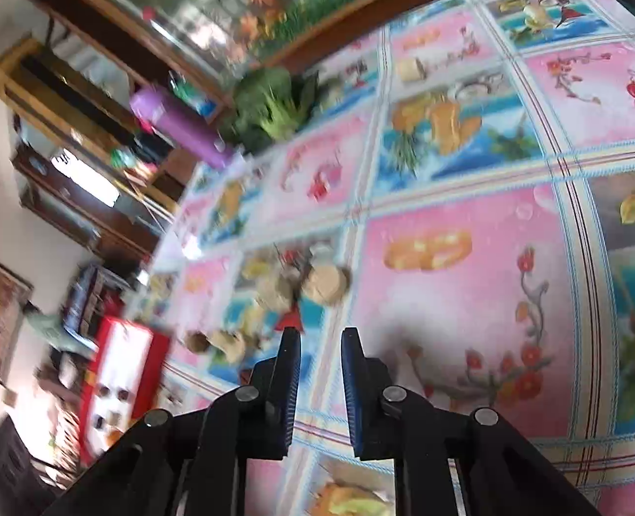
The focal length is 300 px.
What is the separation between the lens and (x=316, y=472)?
0.444 feet

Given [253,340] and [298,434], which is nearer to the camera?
[298,434]

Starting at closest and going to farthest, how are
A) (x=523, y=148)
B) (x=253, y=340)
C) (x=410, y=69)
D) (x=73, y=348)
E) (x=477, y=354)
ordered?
(x=477, y=354) → (x=523, y=148) → (x=253, y=340) → (x=410, y=69) → (x=73, y=348)

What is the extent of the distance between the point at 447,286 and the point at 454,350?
3.4cm

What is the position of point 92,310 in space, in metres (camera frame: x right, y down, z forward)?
(-3.086, 0.718, 3.268)

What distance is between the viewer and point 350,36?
0.926m

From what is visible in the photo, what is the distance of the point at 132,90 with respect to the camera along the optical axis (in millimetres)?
1556

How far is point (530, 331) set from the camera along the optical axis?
10.5 centimetres

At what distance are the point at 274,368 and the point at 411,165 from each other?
17.2 cm

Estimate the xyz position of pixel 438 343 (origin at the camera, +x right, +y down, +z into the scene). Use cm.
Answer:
(5.8, 4.1, 13.4)

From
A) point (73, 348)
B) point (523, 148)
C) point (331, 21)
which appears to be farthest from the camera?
point (73, 348)

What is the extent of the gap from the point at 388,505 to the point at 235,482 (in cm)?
10.1

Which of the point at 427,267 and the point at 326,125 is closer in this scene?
the point at 427,267

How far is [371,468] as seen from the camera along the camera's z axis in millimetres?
120

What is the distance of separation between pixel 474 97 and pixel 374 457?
249mm

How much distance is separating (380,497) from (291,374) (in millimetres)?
87

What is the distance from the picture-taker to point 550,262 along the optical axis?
0.365ft

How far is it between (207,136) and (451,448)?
56.5 cm

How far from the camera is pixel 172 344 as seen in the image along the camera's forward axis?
0.323 meters

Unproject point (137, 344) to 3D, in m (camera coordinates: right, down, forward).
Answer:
(-0.270, 0.129, 0.382)

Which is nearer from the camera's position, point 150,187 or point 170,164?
point 170,164

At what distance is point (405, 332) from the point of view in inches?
5.85

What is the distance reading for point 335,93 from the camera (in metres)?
0.367
